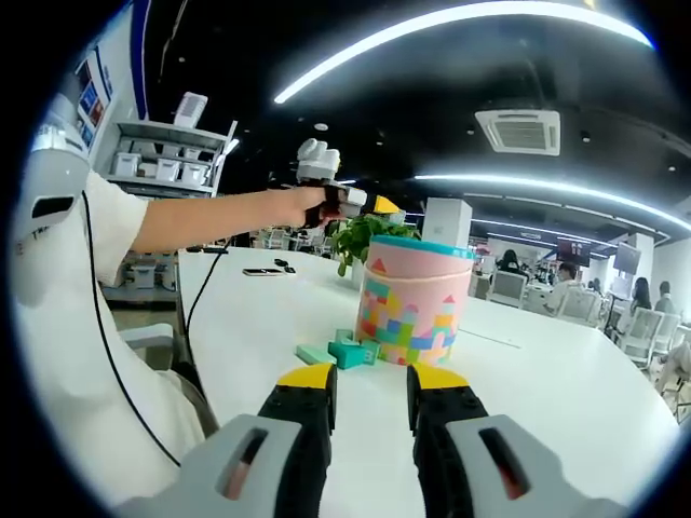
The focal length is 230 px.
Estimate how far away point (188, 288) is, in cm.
48.5
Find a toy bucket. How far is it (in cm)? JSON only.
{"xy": [409, 314], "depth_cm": 33.8}
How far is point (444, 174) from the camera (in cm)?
401.2
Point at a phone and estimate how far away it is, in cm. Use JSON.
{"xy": [265, 271], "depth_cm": 87.3}
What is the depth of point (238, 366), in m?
0.251
